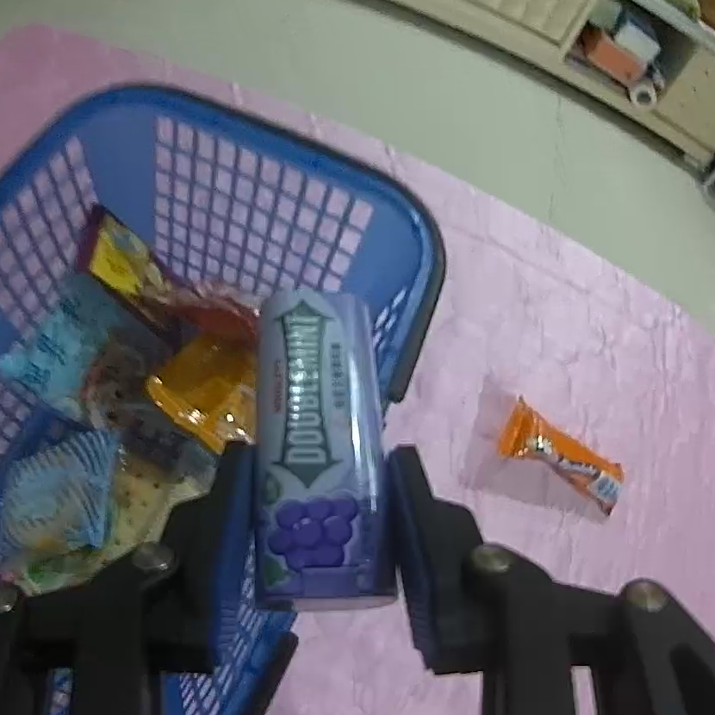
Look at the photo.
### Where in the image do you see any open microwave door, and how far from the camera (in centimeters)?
I can't find the open microwave door in this picture.

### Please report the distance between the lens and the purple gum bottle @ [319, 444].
10.3 cm

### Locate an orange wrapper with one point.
[564, 466]

